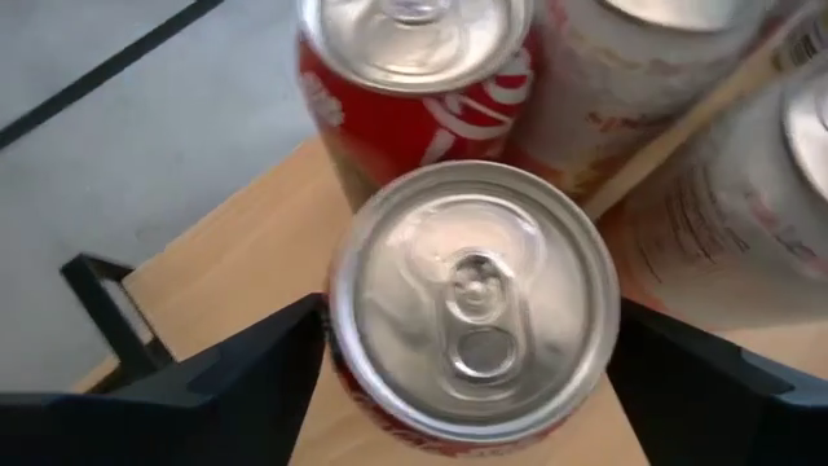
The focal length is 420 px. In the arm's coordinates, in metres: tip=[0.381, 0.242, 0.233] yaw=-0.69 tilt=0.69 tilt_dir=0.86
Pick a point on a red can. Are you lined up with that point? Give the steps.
Red can: at (472, 304)
Going straight down, the gripper lands at: (456, 310)
Error right in the picture ≈ 0.000 m
Error up in the picture ≈ -0.004 m
Picture right, in the arm's axes = (cos(yaw), sin(yaw)) = (cos(-0.69), sin(-0.69)) = (0.771, -0.637)
Picture up, in the arm's axes = (-sin(yaw), cos(yaw)) = (0.637, 0.771)
Move = error right × picture right + error up × picture up = 0.000 × (0.771, -0.637) + (-0.004) × (0.637, 0.771) = (-0.003, -0.003) m
Target = tip + move = (0.381, 0.242) + (-0.003, -0.003) = (0.378, 0.239) m
Length of the move = √((-0.003)² + (-0.003)²) = 0.004 m
Lined up (within 0.02 m)? 0.004 < 0.02, so yes
